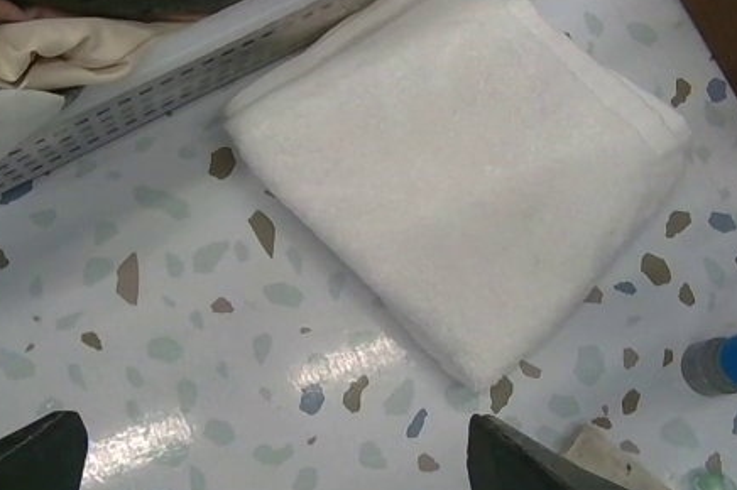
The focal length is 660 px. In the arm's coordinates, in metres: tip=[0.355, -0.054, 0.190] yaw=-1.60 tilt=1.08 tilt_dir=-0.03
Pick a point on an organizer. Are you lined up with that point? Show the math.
Organizer: at (225, 43)
Going straight down, the gripper lands at: (284, 454)
Error right in the picture ≈ -0.024 m
Error up in the picture ≈ 0.154 m
Picture right, in the arm's axes = (cos(yaw), sin(yaw)) = (cos(-1.60), sin(-1.60)) = (-0.029, -1.000)
Picture up, in the arm's axes = (-sin(yaw), cos(yaw)) = (1.000, -0.029)
Move = error right × picture right + error up × picture up = -0.024 × (-0.029, -1.000) + 0.154 × (1.000, -0.029) = (0.155, 0.020) m
New position = tip + move = (0.355, -0.054) + (0.155, 0.020) = (0.510, -0.034) m
Distance to move = √(0.155² + 0.020²) = 0.156 m
Lined up (within 0.02 m)? 0.156 ≥ 0.02, so no
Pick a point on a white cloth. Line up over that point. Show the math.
White cloth: at (470, 161)
Going straight down, the gripper lands at: (284, 454)
Error right in the picture ≈ 0.091 m
Error up in the picture ≈ 0.142 m
Picture right, in the arm's axes = (cos(yaw), sin(yaw)) = (cos(-1.60), sin(-1.60)) = (-0.029, -1.000)
Picture up, in the arm's axes = (-sin(yaw), cos(yaw)) = (1.000, -0.029)
Move = error right × picture right + error up × picture up = 0.091 × (-0.029, -1.000) + 0.142 × (1.000, -0.029) = (0.139, -0.095) m
New position = tip + move = (0.355, -0.054) + (0.139, -0.095) = (0.494, -0.149) m
Distance to move = √(0.139² + (-0.095)²) = 0.168 m
Lined up to begin with (within 0.02 m)? 0.168 ≥ 0.02, so no
